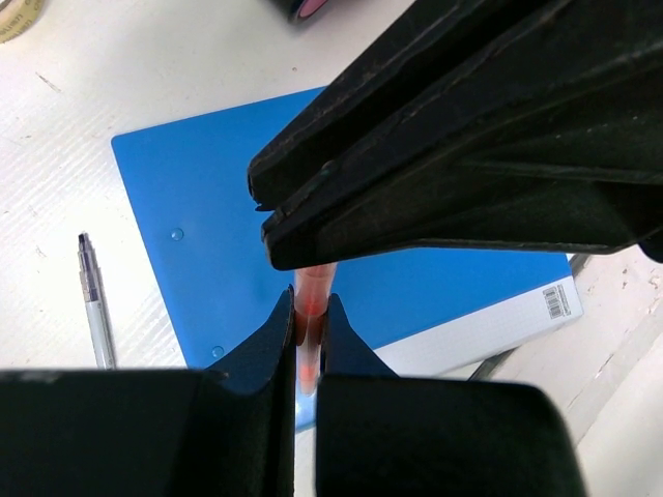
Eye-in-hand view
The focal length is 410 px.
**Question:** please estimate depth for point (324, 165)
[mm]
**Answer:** 71mm

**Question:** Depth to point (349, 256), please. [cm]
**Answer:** 7.9cm

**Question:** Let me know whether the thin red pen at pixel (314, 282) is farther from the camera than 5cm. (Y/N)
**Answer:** Y

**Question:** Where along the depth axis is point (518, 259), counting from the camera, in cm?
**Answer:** 33.2cm

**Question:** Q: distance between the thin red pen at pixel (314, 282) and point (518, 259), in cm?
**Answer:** 27.6cm

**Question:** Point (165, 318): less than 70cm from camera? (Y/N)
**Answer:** Y

